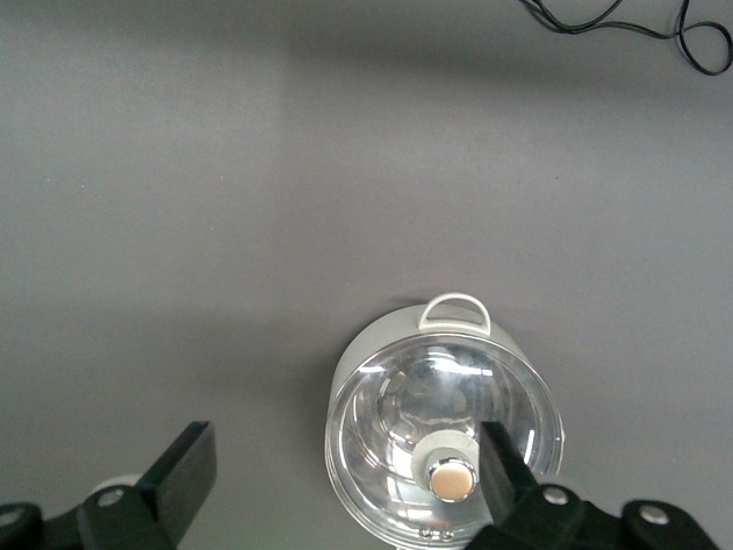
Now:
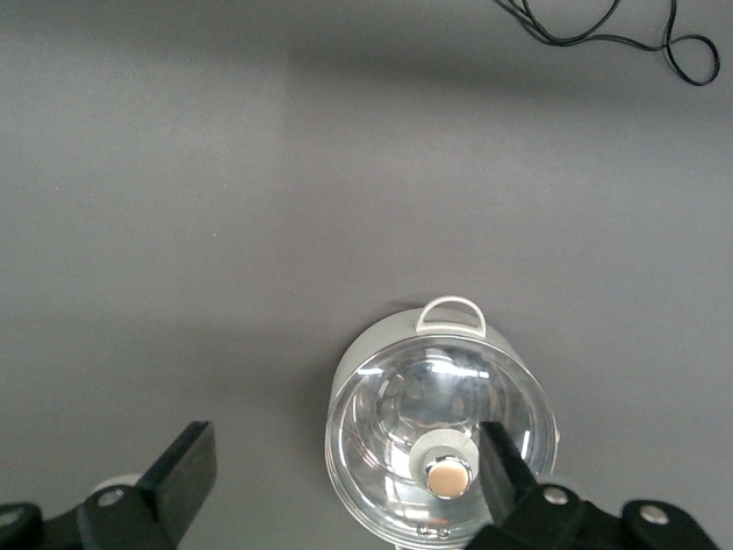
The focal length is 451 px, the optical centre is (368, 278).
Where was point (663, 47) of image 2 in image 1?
[676, 34]
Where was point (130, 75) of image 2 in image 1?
[123, 63]
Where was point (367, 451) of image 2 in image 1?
[368, 451]
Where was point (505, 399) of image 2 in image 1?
[509, 398]
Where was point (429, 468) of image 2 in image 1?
[432, 470]
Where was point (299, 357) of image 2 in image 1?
[298, 354]
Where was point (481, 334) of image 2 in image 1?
[486, 332]
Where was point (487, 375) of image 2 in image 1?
[491, 373]
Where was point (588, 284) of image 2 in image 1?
[594, 280]
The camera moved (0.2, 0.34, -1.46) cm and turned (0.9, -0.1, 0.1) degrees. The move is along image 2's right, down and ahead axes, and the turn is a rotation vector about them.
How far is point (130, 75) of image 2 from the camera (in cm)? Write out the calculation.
Match in image 1: (123, 63)
Lens distortion: small
Without the rotation = (123, 63) rotated by (-0.9, 0.1, -0.1) degrees = (125, 72)
Shift in x = 125 - 130 = -5 px, too small to triangulate
Depth by eye ≈ 54.4 cm
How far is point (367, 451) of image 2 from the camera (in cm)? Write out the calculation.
Match in image 1: (368, 451)
Lens distortion: small
Without the rotation = (368, 451) rotated by (-0.9, 0.1, -0.1) degrees = (369, 459)
Shift in y = 459 - 451 = 8 px, too small to triangulate
Depth by eye ≈ 54.3 cm
